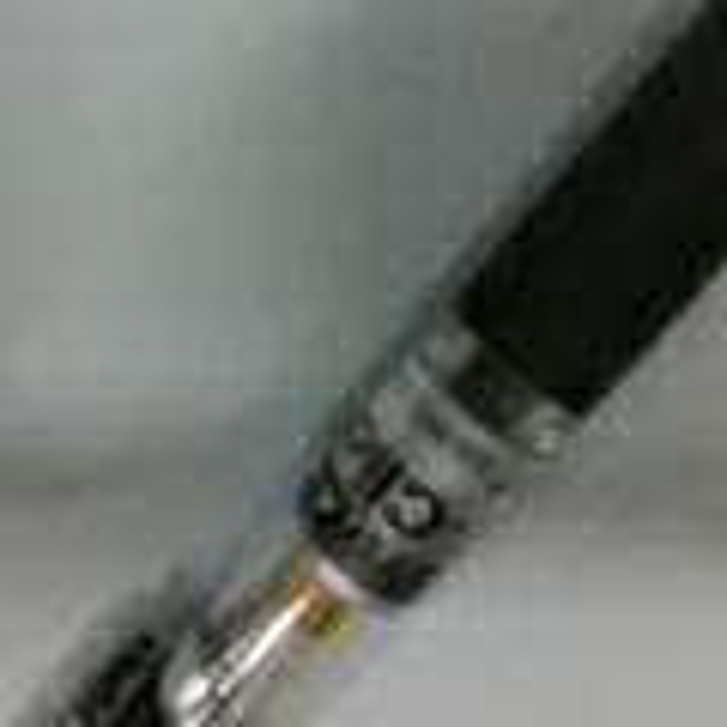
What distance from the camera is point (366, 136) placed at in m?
0.063

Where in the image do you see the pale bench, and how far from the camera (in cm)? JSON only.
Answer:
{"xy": [196, 196], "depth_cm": 6.5}

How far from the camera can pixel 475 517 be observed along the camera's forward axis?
0.203 ft

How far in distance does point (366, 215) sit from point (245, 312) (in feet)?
0.038

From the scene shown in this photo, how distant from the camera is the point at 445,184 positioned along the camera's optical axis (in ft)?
0.212

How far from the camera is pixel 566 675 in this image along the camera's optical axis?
0.080 m

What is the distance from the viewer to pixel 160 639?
0.249 ft

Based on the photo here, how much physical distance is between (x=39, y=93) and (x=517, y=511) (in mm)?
46

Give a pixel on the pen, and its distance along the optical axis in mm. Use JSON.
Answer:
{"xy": [499, 378], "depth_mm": 59}

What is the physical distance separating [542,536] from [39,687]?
0.147 ft

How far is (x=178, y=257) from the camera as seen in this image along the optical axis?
0.218ft

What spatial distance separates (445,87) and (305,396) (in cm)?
2.5

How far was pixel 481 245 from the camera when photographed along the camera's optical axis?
0.066 metres

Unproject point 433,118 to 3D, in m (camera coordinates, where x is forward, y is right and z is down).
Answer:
(0.063, 0.003, -0.019)

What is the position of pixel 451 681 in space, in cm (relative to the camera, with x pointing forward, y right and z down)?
(8.0, 0.5, 2.5)

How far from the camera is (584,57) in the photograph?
6.2 centimetres
